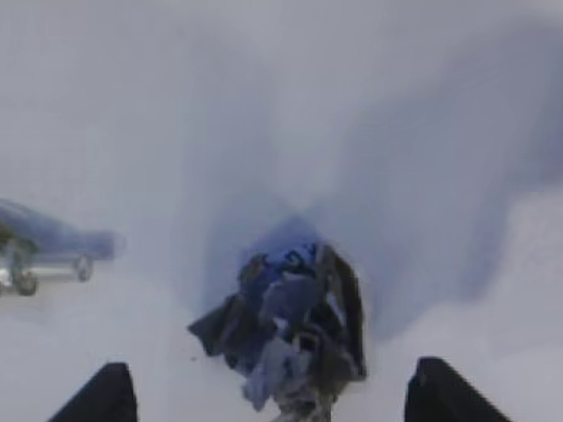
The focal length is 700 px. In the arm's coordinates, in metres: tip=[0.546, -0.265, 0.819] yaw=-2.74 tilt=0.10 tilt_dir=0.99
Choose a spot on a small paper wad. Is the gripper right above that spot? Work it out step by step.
Small paper wad: pixel (287, 338)
Spot straight below the gripper: (265, 380)
Gap right in the image ≈ 0.003 m
Gap up in the image ≈ 0.007 m
Image right, in the arm's axes = (cos(yaw), sin(yaw)) = (cos(-2.74), sin(-2.74)) = (-0.920, -0.391)
Image up, in the arm's axes = (-sin(yaw), cos(yaw)) = (0.391, -0.920)
Move = gap right × image right + gap up × image up = 0.003 × (-0.920, -0.391) + 0.007 × (0.391, -0.920) = (0.000, -0.008) m
Target = tip + move = (0.546, -0.265) + (0.000, -0.008) = (0.546, -0.273) m
Length of the move = √(0.000² + (-0.008)²) = 0.008 m
Lined up (within 0.02 m)? 0.008 < 0.02, so yes
